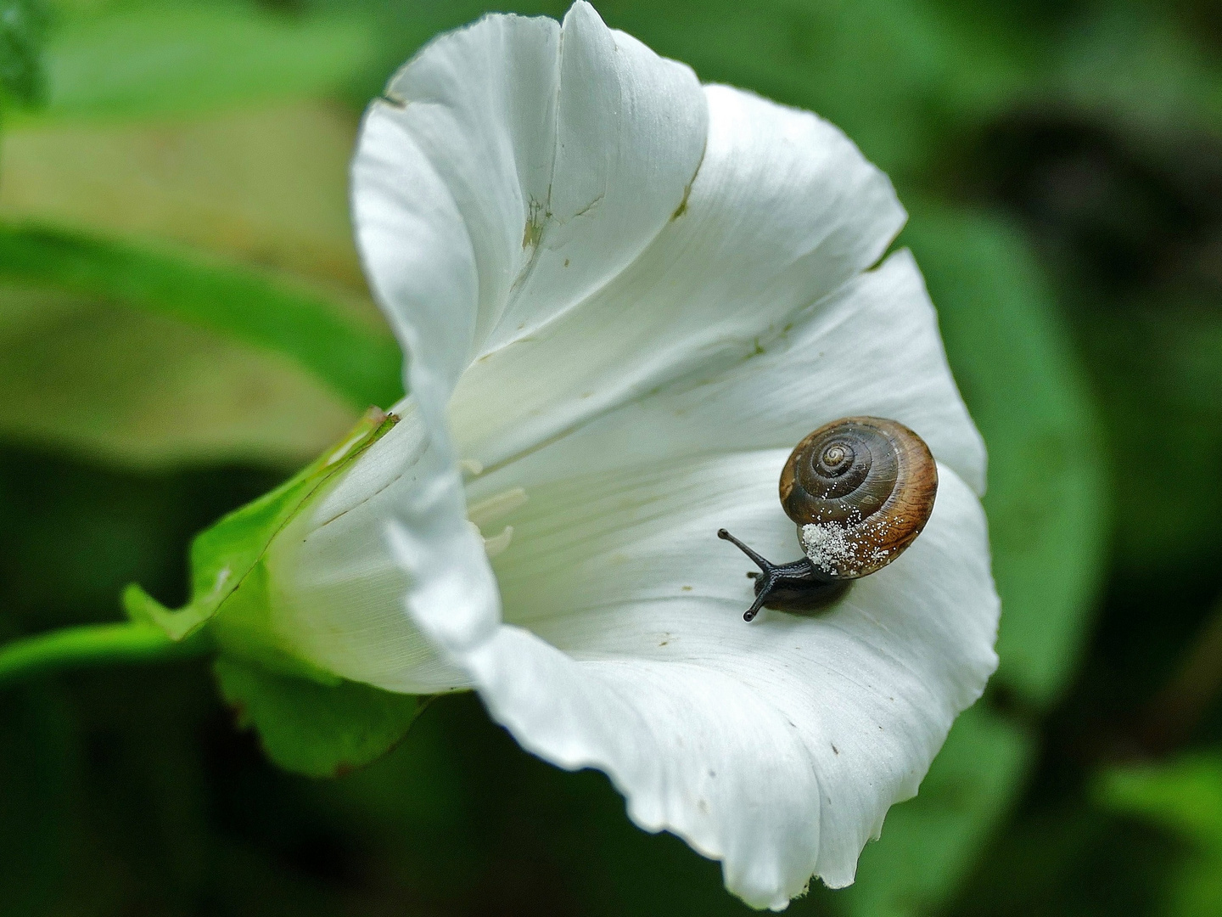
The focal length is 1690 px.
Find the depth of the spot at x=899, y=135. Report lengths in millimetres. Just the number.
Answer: 220
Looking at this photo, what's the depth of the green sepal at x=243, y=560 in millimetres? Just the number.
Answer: 123
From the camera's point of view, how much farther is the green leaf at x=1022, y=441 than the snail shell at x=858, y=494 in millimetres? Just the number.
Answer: 67
